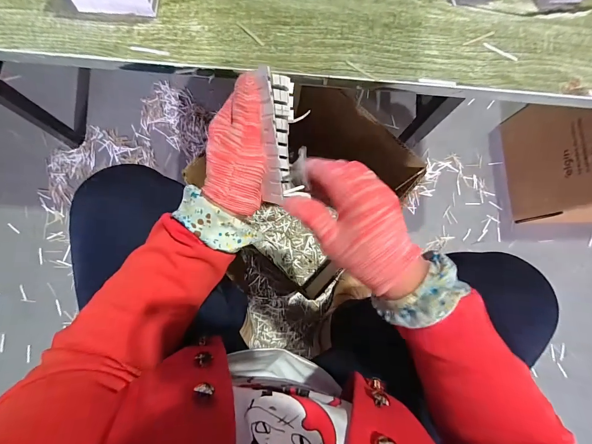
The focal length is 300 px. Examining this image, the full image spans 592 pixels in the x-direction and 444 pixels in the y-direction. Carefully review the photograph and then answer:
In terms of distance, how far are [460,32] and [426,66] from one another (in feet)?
0.191

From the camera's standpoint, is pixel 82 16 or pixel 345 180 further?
pixel 82 16

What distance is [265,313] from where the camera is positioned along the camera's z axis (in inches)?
28.21

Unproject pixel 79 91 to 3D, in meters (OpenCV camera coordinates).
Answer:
(-0.590, -0.354, 0.805)

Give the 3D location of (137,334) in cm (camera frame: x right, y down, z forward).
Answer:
(-15.0, 10.6, 28.0)

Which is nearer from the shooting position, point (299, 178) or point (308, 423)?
point (308, 423)

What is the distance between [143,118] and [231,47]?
0.613 meters

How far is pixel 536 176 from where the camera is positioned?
72.2 cm

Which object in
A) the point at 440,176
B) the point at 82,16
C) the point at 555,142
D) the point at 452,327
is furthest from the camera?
the point at 440,176

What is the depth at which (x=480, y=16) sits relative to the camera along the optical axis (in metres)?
0.325

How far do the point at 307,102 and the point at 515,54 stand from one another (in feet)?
1.204

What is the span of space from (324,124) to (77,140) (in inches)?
25.80

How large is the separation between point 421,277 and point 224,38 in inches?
12.05

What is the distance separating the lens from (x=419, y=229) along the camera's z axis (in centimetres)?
79.5

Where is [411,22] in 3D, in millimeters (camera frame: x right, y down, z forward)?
(126, -217, 323)

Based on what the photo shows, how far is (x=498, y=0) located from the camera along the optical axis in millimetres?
331

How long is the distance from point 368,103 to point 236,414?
80.8cm

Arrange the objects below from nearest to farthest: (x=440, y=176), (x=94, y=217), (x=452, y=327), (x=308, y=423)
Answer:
(x=308, y=423) → (x=452, y=327) → (x=94, y=217) → (x=440, y=176)

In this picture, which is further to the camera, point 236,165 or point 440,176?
point 440,176

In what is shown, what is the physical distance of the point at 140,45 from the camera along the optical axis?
0.302 meters

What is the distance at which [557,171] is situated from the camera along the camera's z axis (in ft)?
2.198

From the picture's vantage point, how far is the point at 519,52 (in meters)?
0.322

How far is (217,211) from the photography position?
0.904 ft
